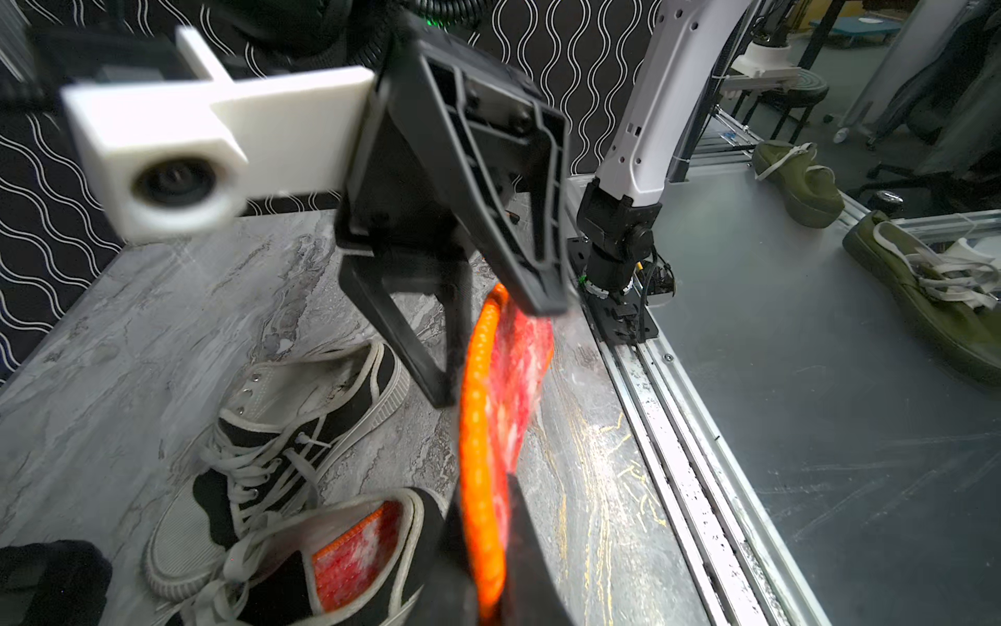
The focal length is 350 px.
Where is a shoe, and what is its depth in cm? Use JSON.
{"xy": [345, 402], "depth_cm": 31.1}
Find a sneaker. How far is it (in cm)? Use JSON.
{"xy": [331, 566], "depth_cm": 27.0}
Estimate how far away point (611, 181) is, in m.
0.394
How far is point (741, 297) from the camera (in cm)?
49.6
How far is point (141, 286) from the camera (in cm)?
51.6
